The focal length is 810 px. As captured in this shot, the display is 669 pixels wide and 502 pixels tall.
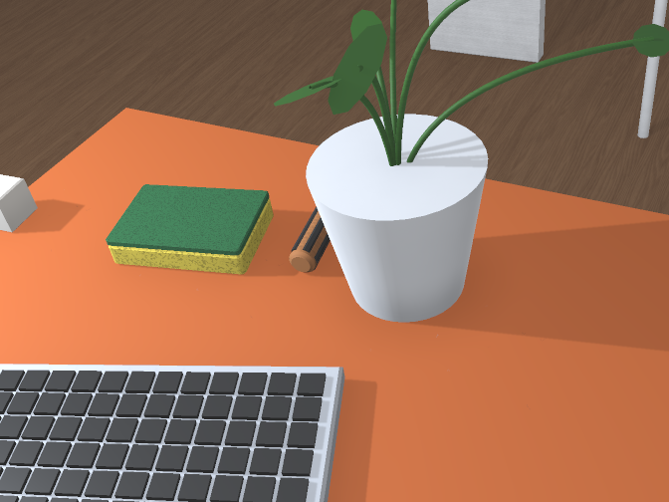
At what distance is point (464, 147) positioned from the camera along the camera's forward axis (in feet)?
1.71

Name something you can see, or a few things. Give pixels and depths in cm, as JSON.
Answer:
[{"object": "sponge", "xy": [191, 228], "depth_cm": 62.4}, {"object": "cube", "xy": [2, 202], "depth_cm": 67.9}, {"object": "keyboard", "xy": [99, 432], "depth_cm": 49.6}]

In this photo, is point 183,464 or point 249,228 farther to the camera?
point 249,228

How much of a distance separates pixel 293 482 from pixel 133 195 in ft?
1.16

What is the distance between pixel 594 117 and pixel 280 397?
2.10 metres

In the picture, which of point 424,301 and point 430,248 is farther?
point 424,301

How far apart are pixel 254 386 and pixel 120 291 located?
16.9cm

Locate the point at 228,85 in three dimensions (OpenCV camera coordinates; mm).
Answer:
(-372, -581, 2829)

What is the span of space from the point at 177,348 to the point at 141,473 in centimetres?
11.5

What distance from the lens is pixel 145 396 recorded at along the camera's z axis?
0.51m

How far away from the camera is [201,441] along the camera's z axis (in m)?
0.48

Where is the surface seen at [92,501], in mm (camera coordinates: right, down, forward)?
(-138, 143, 459)

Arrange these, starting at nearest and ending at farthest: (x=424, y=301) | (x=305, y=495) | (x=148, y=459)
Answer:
1. (x=305, y=495)
2. (x=148, y=459)
3. (x=424, y=301)

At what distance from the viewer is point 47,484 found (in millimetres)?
472

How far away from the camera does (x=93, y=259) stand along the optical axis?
0.65 metres

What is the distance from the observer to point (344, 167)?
52.2 cm

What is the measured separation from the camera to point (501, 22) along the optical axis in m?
2.62

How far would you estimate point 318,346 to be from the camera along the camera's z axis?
1.804ft
